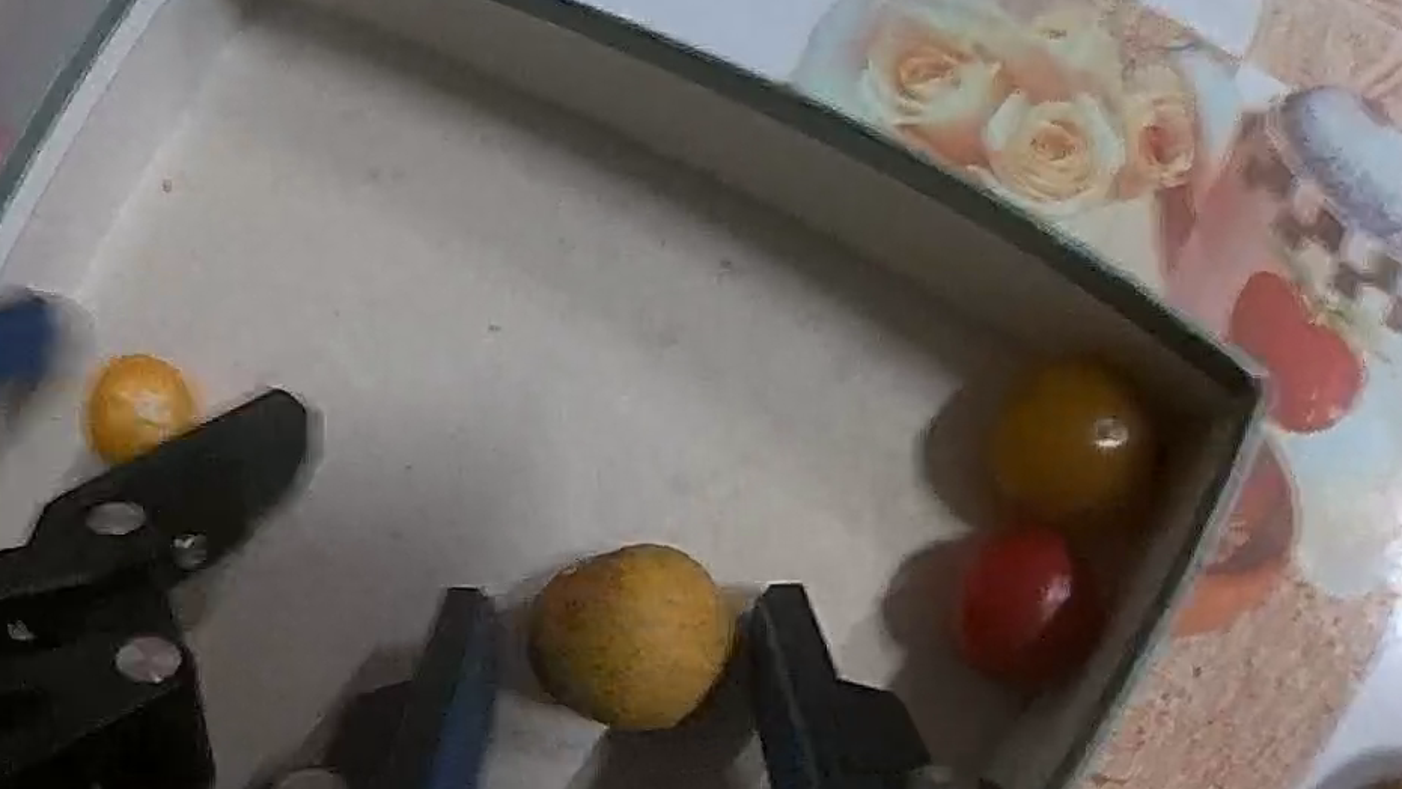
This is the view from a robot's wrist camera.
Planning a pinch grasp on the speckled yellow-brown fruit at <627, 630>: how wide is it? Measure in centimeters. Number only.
2.5
